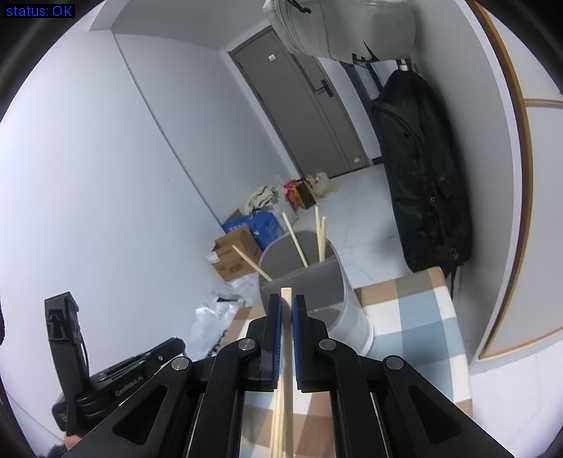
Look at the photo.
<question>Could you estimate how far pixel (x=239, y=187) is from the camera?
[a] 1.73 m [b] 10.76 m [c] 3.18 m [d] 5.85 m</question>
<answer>[a]</answer>
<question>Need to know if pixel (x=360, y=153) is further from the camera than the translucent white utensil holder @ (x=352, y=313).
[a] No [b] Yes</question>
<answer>[b]</answer>
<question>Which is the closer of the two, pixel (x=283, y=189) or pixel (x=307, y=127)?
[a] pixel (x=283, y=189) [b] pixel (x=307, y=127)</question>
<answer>[a]</answer>
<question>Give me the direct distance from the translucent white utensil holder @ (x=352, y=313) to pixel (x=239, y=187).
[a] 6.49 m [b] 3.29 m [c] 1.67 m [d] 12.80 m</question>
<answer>[c]</answer>
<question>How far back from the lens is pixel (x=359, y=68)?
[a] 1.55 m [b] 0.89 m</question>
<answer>[a]</answer>
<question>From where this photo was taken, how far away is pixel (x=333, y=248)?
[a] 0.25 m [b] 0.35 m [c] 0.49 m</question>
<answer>[a]</answer>
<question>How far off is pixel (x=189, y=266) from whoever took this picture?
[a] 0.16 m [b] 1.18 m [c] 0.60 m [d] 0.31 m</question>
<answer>[b]</answer>
